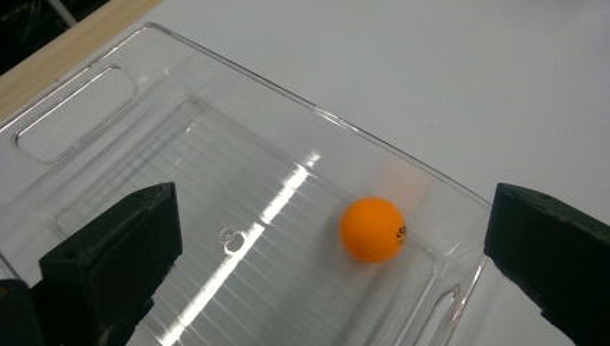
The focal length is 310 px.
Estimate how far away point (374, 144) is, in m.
0.256
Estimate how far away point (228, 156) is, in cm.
25.9
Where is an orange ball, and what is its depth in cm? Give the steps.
Pixel: (373, 227)
Opposite edges: (340, 229), (404, 229)
Size in the image = 404 - 340 = 64 px
Actual size ≈ 3.8 cm
Depth = focal length * actual size / size in the image = 310 * 3.8 / 64 = 18.4 cm
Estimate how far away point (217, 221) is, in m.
0.233
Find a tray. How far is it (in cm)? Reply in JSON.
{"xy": [164, 114], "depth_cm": 28.5}
